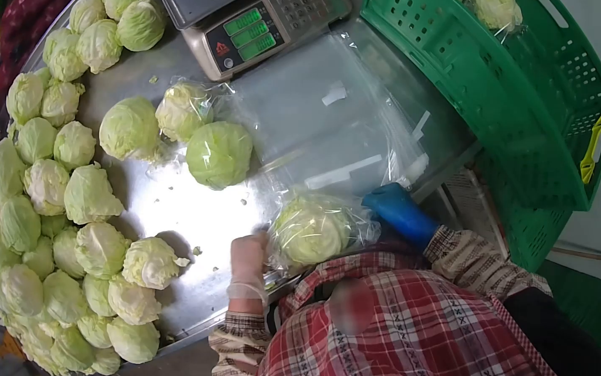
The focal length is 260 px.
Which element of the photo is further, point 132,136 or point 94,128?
point 94,128

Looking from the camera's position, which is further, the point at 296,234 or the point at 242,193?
the point at 242,193

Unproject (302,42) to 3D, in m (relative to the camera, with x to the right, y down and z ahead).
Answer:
(0.003, -0.291, 0.463)

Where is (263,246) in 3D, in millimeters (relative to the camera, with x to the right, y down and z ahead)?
(-61, 97, 422)

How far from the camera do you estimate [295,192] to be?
0.499 meters

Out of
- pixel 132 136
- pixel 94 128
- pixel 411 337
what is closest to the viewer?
pixel 411 337

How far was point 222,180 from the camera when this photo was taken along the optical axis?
0.407 metres

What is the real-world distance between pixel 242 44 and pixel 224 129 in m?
0.183

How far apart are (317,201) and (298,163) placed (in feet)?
0.353

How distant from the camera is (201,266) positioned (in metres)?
0.519

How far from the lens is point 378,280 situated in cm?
26.2

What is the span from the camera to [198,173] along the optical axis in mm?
401

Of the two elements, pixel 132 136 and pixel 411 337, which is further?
pixel 132 136

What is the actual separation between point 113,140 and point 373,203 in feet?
1.544

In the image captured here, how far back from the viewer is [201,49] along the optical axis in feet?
1.375

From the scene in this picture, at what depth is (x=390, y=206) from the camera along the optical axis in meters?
0.392

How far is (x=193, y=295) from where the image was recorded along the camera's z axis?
1.698 ft

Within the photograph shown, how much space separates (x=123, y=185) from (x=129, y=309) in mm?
281

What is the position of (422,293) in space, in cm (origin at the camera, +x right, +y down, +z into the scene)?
(11.7, 10.4, 21.6)

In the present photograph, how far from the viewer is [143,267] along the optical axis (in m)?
0.411

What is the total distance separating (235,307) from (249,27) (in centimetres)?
48.9

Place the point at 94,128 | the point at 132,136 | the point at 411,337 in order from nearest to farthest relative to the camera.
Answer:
the point at 411,337 < the point at 132,136 < the point at 94,128

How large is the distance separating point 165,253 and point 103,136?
10.06 inches
